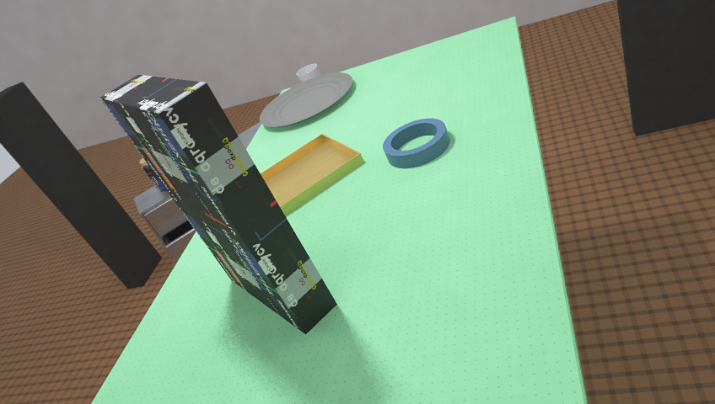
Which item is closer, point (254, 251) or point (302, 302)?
point (254, 251)

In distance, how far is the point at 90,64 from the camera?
4306mm

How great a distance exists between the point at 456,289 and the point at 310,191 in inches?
13.56

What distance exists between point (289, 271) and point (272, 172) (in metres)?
0.415

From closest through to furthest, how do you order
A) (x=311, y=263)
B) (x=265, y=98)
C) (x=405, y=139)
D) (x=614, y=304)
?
(x=311, y=263) → (x=405, y=139) → (x=614, y=304) → (x=265, y=98)

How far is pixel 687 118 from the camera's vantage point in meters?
1.961

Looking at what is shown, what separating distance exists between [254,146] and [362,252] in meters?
0.512

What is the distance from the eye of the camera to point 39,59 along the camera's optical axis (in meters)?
4.404

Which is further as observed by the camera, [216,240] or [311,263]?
[216,240]

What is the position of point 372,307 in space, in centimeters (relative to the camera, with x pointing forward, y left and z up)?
(61.3, -1.7, -12.1)

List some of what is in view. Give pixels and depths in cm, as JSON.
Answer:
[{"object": "box", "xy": [221, 193], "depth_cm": 51.4}]

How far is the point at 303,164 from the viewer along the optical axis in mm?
961

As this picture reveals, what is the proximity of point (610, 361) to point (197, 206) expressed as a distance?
120.0cm

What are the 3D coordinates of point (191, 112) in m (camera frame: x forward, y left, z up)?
(0.480, 0.148, 0.080)

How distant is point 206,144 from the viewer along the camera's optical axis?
495 millimetres

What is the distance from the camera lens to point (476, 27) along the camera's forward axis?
336.6 centimetres

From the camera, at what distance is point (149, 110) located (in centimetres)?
48.0

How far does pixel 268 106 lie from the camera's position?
48.88 inches
